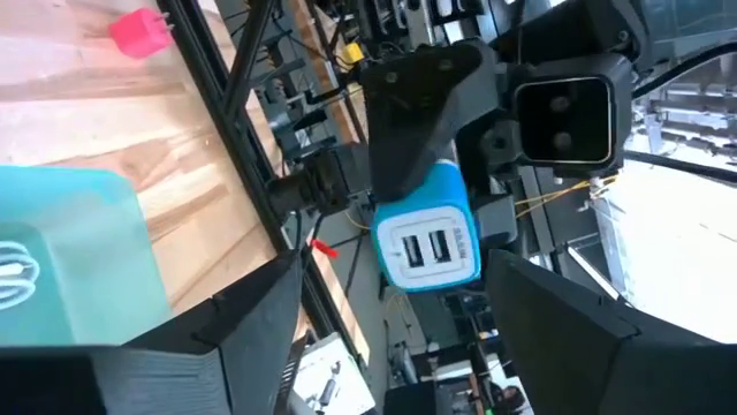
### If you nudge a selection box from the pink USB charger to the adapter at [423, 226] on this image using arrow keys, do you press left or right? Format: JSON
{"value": "right"}

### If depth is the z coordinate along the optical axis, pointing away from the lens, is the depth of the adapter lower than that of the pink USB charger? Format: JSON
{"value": "yes"}

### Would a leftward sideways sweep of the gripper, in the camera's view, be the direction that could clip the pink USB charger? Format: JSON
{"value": "yes"}

